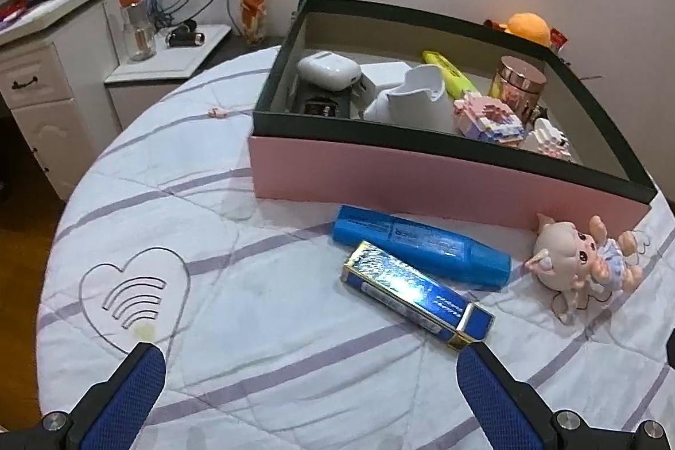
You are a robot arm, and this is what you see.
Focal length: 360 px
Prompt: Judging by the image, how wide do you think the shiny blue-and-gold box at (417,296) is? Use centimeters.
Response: Close to 2 cm.

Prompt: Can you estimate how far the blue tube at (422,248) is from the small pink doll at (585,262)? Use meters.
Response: It's about 0.10 m.

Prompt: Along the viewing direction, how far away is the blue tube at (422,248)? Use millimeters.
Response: Looks like 179 mm.

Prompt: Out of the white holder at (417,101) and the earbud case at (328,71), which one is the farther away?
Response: The earbud case is the farther one.

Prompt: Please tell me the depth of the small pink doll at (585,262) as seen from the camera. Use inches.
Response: Roughly 6 in.

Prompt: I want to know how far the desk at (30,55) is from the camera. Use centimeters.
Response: About 60 cm.

